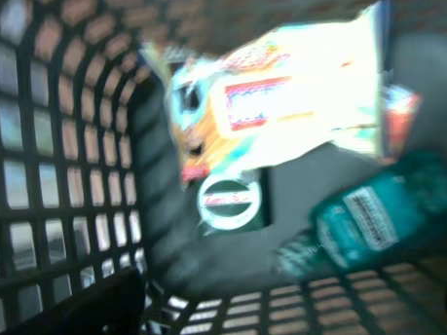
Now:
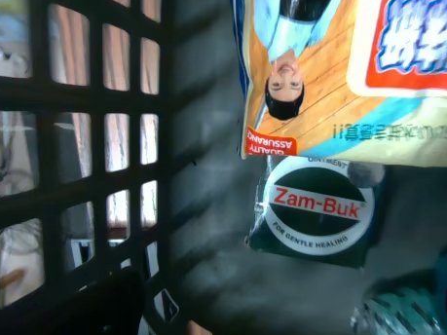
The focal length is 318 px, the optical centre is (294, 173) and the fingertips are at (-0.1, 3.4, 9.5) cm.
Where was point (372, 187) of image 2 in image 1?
[254, 181]
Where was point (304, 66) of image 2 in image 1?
[198, 130]
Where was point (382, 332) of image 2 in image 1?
[283, 259]
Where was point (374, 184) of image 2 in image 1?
[255, 179]
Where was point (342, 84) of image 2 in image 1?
[218, 135]
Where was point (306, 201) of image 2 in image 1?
[221, 199]
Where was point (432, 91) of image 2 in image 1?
[261, 127]
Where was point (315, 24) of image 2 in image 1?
[198, 111]
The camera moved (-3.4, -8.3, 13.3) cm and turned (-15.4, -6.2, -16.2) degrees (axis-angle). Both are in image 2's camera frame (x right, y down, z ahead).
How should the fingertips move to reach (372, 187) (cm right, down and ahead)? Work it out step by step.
In image 1: (254, 181)
Lens distortion: small
Corrected for the turn = (254, 181) rotated by (15.4, 6.2, 16.2) degrees = (299, 88)
Disparity in y = 88 - 187 = -99 px
Pixels from centre = 88 - 173 = -85 px
Depth = (focal length * move down - pixels from centre * move ahead) / disparity = (318 * (-8.3) - (-85) * 13.3) / (-99) = (-2639.4 - (-1130.5)) / (-99) = -1508.9 / (-99) = 15.2 cm
Right of the camera = (x - centre x) * depth / focal length = (372 - 294) * 15.2 / 318 = 3.7 cm
Down from the camera = (y - centre y) * depth / focal length = (187 - 173) * 15.2 / 318 = 0.7 cm
From the fingertips = (right, down, depth) - fingertips = (3.7, 0.7, 15.2) - (-0.1, 3.4, 9.5) = (3.8, -2.7, 5.7) cm
Between the fingers? no
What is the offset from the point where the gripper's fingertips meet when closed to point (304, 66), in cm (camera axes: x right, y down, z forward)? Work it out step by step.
In image 1: (198, 130)
Lens distortion: small
Corrected for the turn = (198, 130) rotated by (15.4, 6.2, 16.2) degrees = (257, 18)
Disparity in y = 18 - 66 = -48 px
Pixels from centre = 18 - 173 = -155 px
Depth = (focal length * move down - pixels from centre * move ahead) / disparity = (318 * (-8.3) - (-155) * 13.3) / (-48) = (-2639.4 - (-2061.5)) / (-48) = -577.9 / (-48) = 12.0 cm
Right of the camera = (x - centre x) * depth / focal length = (304 - 294) * 12.0 / 318 = 0.4 cm
Down from the camera = (y - centre y) * depth / focal length = (66 - 173) * 12.0 / 318 = -4.0 cm
From the fingertips = (right, down, depth) - fingertips = (0.4, -4.0, 12.0) - (-0.1, 3.4, 9.5) = (0.5, -7.4, 2.5) cm
Between the fingers? no
